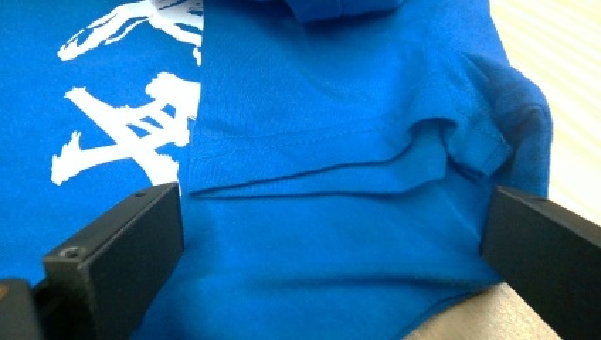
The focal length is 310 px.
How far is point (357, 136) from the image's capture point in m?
0.092

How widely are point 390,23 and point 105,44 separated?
0.397ft

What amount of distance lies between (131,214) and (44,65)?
0.328 ft

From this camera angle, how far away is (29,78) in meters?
0.114

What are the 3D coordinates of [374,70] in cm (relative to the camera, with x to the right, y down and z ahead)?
(2.5, -3.4, 10.4)

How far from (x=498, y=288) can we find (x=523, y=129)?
0.045 metres

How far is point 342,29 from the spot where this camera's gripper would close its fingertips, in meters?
0.062

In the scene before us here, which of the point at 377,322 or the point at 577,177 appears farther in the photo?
the point at 577,177

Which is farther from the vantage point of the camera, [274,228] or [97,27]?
[97,27]

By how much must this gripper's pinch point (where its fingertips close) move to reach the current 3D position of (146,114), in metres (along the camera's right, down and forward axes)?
(-0.067, -0.028, 0.004)

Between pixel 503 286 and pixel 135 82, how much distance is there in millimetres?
146

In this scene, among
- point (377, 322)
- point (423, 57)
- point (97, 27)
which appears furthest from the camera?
point (97, 27)

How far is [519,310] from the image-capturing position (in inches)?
3.41

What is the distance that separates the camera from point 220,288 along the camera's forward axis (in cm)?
7.4

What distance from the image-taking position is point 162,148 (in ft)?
0.350

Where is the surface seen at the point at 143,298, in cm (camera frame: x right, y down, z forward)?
(-3.2, 2.7, 6.3)

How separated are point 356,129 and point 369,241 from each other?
33 mm

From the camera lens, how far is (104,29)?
5.45 inches

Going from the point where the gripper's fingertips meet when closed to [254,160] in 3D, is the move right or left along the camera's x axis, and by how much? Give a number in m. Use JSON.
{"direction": "left", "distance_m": 0.022}

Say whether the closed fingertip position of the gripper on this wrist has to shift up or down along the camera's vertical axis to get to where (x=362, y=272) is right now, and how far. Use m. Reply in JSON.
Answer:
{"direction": "down", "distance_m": 0.019}

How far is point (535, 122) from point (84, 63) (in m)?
0.158

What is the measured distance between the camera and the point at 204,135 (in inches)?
3.81

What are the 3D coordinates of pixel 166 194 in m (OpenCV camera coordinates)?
(-0.031, 0.006, 0.072)

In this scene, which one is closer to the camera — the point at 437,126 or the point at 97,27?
the point at 437,126

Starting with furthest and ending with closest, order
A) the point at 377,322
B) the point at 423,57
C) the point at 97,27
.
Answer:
1. the point at 97,27
2. the point at 423,57
3. the point at 377,322

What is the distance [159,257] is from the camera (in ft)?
0.224

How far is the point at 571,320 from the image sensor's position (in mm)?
57
